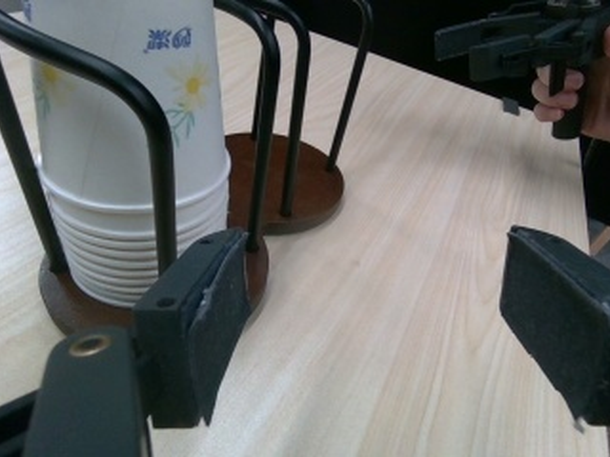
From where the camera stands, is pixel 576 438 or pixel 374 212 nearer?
pixel 576 438

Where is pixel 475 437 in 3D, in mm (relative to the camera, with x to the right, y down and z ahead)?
(77, 94, 180)

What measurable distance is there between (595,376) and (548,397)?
166 mm

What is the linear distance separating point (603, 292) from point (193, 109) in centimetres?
13.4

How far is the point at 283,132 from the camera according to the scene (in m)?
0.357

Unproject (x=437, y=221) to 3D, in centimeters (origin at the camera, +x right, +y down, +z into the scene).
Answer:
(9.7, -0.5, 29.6)

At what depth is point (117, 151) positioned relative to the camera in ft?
0.472

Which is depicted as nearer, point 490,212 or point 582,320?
point 582,320

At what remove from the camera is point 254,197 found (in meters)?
0.206

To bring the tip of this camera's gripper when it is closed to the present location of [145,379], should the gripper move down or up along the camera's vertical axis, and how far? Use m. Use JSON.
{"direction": "down", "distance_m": 0.017}

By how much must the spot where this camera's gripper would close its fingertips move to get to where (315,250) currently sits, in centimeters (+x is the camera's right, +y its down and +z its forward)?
(-1.1, 0.6, 14.2)

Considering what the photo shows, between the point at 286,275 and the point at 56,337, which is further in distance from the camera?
the point at 286,275

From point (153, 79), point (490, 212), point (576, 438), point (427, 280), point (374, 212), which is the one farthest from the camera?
point (490, 212)

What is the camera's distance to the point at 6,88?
0.137 meters

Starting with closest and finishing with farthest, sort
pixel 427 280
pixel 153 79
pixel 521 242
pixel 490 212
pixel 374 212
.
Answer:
1. pixel 521 242
2. pixel 153 79
3. pixel 427 280
4. pixel 374 212
5. pixel 490 212

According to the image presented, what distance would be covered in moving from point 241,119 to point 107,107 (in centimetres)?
23.6

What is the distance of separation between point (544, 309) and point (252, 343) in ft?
0.475

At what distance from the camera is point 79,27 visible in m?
0.123

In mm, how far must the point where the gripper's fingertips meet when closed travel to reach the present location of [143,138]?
87

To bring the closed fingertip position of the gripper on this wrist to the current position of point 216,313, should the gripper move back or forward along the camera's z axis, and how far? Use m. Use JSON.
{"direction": "back", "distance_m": 0.030}

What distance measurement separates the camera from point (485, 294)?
0.248 metres

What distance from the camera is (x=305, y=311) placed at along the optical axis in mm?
219

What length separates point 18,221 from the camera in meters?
0.236

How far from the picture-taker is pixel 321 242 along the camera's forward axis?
0.260m

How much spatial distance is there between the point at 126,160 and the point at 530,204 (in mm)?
316

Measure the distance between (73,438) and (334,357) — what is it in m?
0.161

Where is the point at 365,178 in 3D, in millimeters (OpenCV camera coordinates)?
(48, -40, 325)
